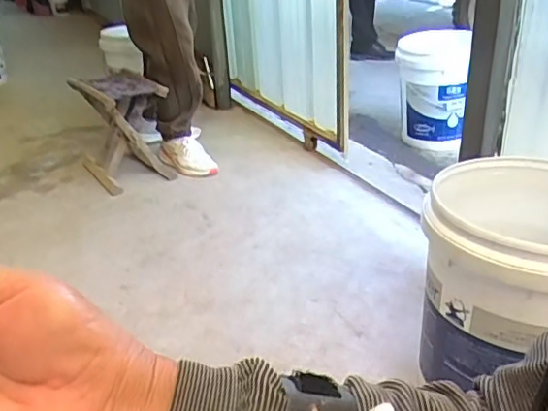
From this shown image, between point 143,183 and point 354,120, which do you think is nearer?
point 143,183

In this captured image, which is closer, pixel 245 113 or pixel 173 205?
pixel 173 205

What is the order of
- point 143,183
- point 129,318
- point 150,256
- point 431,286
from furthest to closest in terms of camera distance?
point 143,183 > point 150,256 > point 129,318 > point 431,286

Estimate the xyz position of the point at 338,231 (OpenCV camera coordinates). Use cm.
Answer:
(16.4, 6.6, 148.3)

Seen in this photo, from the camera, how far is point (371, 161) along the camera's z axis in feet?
6.729

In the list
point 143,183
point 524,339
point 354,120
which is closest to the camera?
point 524,339

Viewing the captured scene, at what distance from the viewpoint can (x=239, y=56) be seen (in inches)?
85.95

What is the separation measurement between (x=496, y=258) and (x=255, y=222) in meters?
0.863

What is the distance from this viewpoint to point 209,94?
7.752 ft

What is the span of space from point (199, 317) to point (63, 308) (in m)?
0.961

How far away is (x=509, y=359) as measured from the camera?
80.2cm

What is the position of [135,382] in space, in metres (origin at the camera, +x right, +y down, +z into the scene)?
(-0.055, 0.071, 0.228)

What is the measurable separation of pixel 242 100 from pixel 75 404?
2.240 meters

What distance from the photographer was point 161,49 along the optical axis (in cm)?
157.8

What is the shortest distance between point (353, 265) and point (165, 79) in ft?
2.574

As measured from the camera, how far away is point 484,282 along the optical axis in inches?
30.16

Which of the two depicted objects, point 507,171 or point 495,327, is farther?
point 507,171

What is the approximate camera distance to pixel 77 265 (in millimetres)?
1412

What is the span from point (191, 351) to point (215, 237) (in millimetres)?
391

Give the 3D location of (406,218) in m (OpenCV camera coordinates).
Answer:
(0.360, 0.035, 1.569)

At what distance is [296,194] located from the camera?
1.686 m

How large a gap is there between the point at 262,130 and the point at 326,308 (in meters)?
1.196

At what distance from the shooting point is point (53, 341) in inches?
8.69
